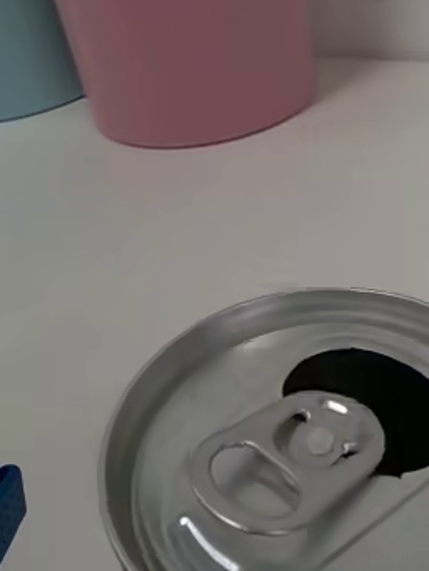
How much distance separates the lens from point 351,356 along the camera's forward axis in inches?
3.45

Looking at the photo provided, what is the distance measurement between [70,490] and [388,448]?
0.487 feet

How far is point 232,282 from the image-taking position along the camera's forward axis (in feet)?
0.894

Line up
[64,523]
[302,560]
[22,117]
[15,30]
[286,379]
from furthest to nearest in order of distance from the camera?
1. [22,117]
2. [15,30]
3. [64,523]
4. [286,379]
5. [302,560]

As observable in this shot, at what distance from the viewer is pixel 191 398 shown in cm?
8.6

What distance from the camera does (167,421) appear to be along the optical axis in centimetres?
8.4

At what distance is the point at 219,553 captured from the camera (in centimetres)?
6.8

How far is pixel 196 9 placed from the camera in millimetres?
342

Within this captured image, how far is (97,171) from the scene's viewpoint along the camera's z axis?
1.248 ft

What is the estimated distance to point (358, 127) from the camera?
370mm

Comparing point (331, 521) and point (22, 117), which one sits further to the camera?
point (22, 117)

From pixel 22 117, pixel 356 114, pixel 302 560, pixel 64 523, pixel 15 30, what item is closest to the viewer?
pixel 302 560

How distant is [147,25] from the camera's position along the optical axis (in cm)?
34.8

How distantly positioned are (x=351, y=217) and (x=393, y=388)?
8.72 inches

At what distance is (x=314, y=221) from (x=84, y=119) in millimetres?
213

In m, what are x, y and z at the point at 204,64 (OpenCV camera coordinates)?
(-0.005, -0.120, 0.358)

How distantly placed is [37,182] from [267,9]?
0.526 ft

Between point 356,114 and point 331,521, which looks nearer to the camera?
point 331,521

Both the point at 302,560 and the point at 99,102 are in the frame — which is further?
the point at 99,102

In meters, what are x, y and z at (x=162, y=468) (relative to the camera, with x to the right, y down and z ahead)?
(-0.006, 0.022, 0.079)

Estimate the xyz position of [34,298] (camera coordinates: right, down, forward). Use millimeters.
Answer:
(-77, 5, 289)

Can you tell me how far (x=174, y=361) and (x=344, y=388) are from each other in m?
0.023
